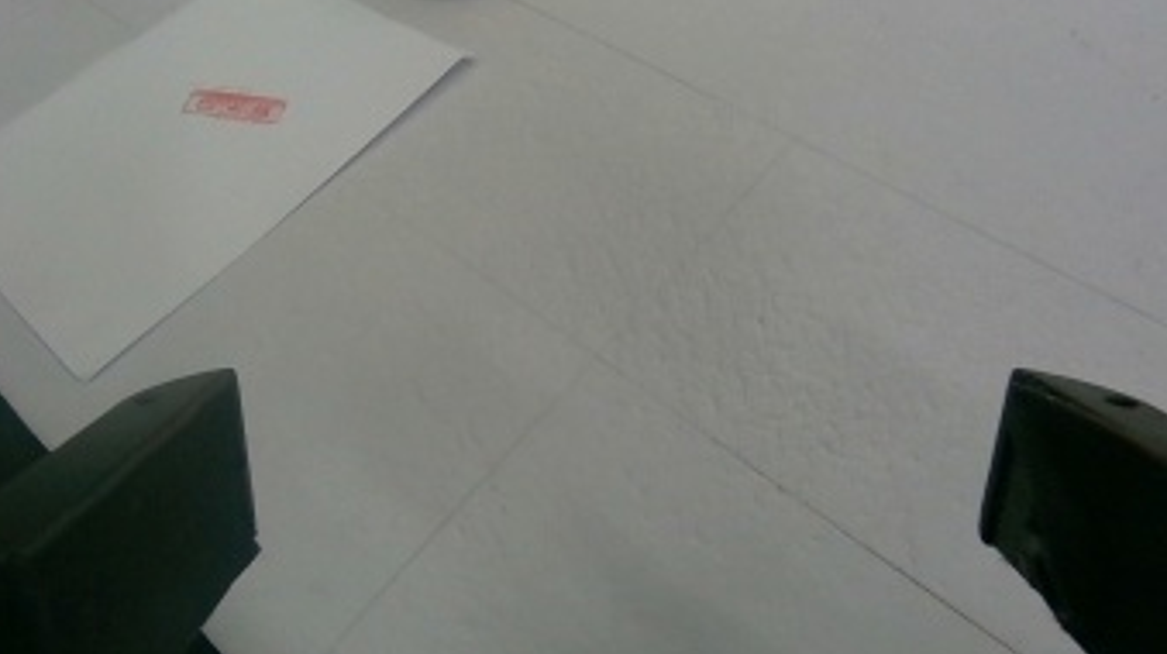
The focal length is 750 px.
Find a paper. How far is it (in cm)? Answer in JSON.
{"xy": [104, 204], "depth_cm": 23.0}
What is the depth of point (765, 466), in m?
0.172
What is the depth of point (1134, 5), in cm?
23.2
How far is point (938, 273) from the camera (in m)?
0.193
